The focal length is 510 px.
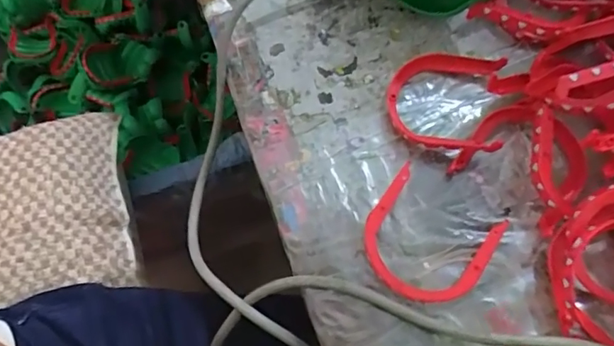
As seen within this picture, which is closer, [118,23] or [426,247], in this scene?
[426,247]

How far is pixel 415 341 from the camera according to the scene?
1.001ft

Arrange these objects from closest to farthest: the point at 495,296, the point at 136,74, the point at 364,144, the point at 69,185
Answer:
the point at 495,296 → the point at 364,144 → the point at 69,185 → the point at 136,74

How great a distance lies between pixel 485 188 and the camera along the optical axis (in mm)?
336

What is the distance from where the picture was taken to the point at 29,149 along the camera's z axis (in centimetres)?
51.2

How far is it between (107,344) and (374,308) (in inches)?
9.10

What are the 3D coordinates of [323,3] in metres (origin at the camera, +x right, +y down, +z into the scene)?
(0.013, -0.130, 0.389)

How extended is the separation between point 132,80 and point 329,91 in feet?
1.86

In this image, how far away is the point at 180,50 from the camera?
929 millimetres

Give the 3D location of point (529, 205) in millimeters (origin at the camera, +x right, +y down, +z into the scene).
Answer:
(147, 22, 334)

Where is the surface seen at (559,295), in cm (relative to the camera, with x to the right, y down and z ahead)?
(14.5, 7.0, 29.2)

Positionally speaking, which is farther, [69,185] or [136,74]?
[136,74]

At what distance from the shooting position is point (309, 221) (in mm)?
331

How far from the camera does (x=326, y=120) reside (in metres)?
0.36

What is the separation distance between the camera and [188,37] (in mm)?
925

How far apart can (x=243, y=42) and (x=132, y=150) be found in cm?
45.6

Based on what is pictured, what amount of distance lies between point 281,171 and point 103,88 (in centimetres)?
57.7

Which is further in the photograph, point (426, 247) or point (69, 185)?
point (69, 185)

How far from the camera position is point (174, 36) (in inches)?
36.26

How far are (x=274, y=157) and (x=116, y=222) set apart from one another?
253 mm

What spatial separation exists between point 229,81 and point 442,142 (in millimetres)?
161

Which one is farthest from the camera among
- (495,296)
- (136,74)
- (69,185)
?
(136,74)

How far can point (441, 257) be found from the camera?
1.050 feet
